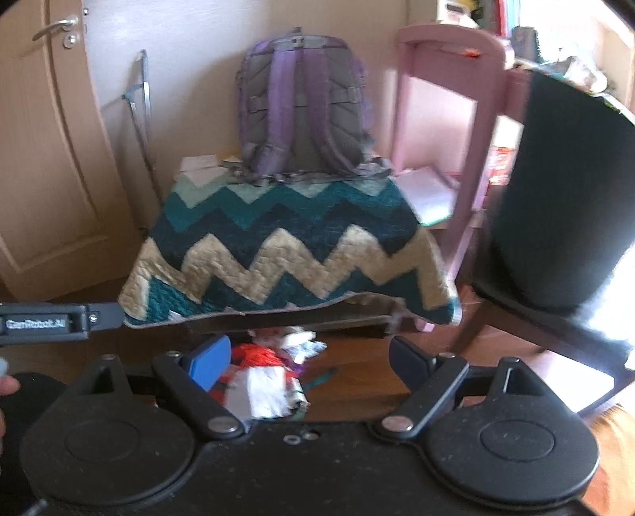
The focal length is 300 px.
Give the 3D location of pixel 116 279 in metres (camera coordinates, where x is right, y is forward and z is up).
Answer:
(-0.813, 1.025, -0.046)

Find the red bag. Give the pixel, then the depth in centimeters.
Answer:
(254, 355), 68.7 centimeters

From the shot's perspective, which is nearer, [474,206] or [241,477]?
[241,477]

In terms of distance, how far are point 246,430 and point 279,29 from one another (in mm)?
925

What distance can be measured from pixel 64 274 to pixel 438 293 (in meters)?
1.334

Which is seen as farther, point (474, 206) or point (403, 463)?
point (474, 206)

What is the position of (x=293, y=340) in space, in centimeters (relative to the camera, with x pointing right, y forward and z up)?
(-5.2, 74.7, -18.7)

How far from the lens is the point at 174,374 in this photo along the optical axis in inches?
2.98

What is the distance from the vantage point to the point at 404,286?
0.653 m

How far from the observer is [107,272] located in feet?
3.257

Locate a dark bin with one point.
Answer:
(568, 199)

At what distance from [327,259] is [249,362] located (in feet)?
1.049

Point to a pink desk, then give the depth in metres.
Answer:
[450,69], 0.501 metres

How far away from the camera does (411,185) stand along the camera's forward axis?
2.914ft

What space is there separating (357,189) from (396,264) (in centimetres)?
20.8

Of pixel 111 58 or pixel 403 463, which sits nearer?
pixel 403 463

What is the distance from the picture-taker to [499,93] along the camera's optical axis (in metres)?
0.364

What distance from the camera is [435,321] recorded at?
0.669 metres

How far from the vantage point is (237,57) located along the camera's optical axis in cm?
67.9

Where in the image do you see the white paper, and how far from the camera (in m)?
[264,393], 0.634 m

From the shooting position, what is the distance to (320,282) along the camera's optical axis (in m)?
0.613
